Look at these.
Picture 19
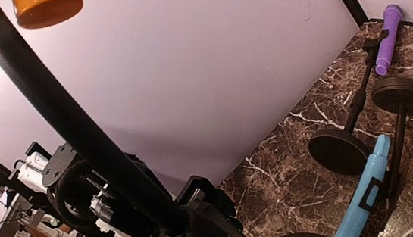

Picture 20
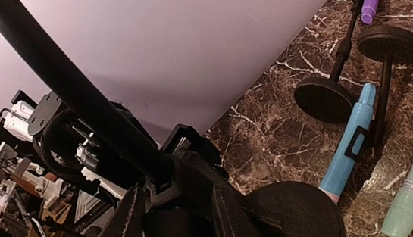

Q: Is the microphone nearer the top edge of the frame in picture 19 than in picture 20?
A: no
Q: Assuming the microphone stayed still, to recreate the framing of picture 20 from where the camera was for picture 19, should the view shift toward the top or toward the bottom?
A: toward the bottom
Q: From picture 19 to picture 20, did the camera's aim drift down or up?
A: down
